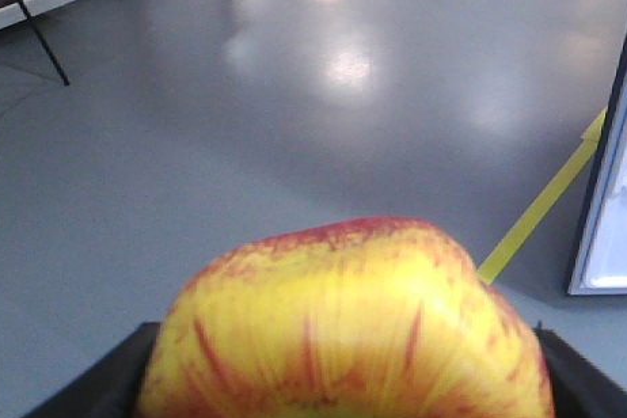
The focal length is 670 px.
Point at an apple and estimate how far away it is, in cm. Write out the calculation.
Position in the image: (344, 398)
Edge pixels: (141, 385), (548, 385)
Span in pixels = 548 - 141 = 407 px
Physical span: about 5.8 cm
Depth = focal length * physical span / span in pixels = 670 * 5.8 / 407 = 9.5 cm
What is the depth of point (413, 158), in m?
2.296
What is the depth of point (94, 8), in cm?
342.6
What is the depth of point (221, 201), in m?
2.121
